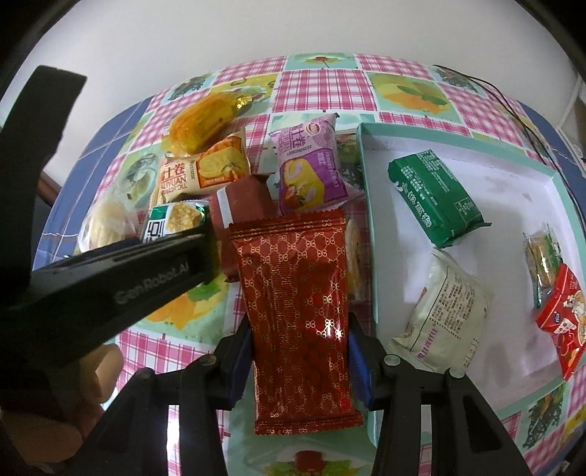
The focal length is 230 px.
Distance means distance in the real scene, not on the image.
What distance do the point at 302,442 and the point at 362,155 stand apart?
20.3 cm

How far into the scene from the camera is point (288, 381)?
0.097m

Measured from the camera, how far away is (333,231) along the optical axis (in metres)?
0.109

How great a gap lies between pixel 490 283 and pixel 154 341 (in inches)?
10.77

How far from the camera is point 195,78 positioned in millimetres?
309

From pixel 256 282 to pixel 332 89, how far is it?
26.3 centimetres

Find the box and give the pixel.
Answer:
(370, 190)

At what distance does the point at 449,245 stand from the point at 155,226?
22.0 centimetres

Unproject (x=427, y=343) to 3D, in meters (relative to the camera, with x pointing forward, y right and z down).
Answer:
(0.106, 0.074, 0.049)

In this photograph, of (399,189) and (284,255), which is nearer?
(284,255)

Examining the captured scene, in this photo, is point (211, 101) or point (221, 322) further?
point (211, 101)

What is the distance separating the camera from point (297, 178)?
0.145 meters

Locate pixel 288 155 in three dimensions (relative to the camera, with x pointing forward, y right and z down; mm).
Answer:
(155, -6, -76)

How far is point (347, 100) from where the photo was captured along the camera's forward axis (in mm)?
216

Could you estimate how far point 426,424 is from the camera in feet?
0.335

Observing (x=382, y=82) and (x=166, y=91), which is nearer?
(x=382, y=82)

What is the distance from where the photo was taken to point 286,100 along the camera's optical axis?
229 mm

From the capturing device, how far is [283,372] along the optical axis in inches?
3.85

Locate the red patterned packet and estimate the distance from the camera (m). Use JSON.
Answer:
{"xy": [299, 315], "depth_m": 0.103}
